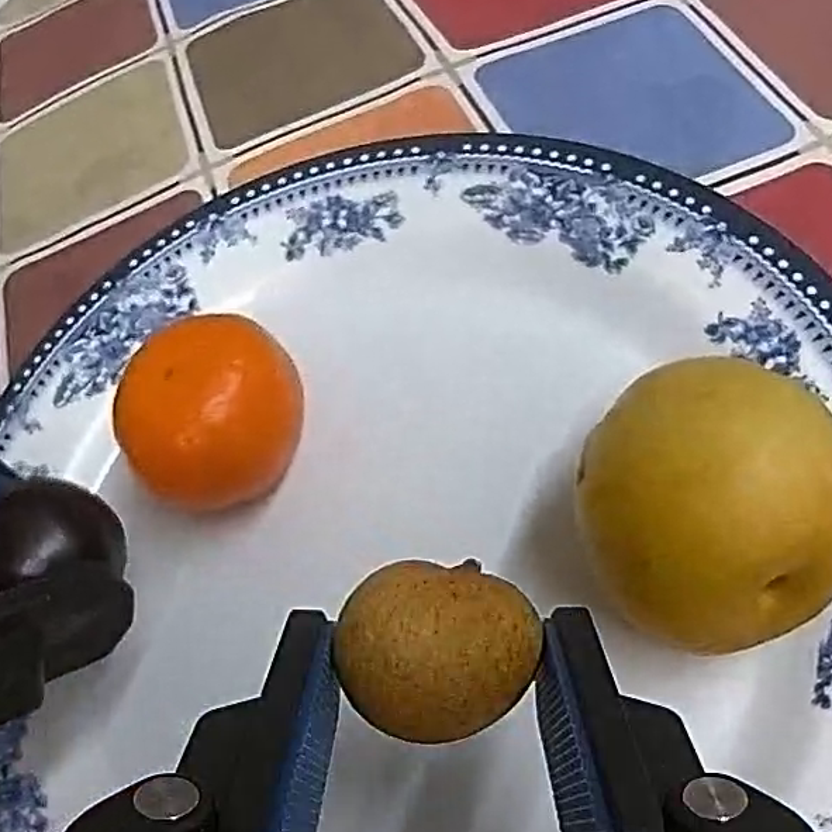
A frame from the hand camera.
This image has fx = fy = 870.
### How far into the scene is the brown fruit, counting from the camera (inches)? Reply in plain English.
4.2 inches from the camera.

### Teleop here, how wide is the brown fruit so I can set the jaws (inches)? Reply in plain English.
I'd estimate 1.1 inches.

